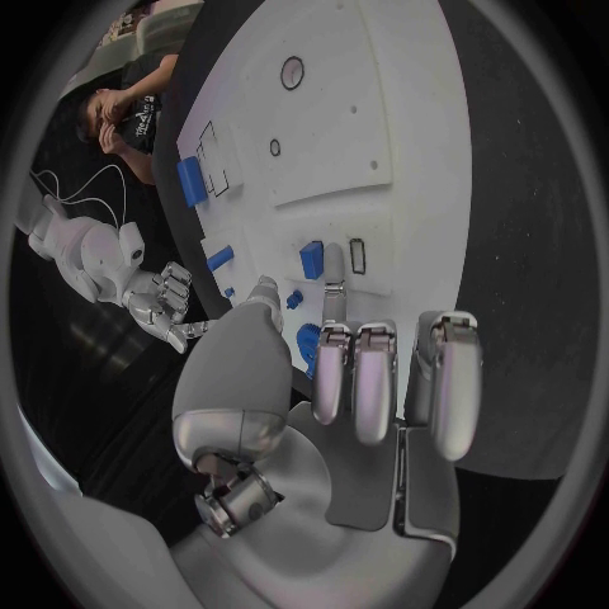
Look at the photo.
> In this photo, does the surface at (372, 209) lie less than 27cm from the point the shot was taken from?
Yes.
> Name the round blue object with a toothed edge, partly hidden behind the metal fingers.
A blue gear
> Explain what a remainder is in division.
A remainder is the amount left over when one number does not divide evenly into another.
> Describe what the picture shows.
A fisheye view from a robot's wrist shows a silver and grey robotic hand over a white table with blue pieces and black outlines drawn on white sheets, with another robotic arm and a person in a black shirt off to the left.
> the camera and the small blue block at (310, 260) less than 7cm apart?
No.
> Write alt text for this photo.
A robotic hand reaches toward blue shapes on a white table while a person sits nearby.
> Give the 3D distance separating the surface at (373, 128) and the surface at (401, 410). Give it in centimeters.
About 24.5cm.
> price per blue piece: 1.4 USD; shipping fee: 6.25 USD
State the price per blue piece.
1.4 USD
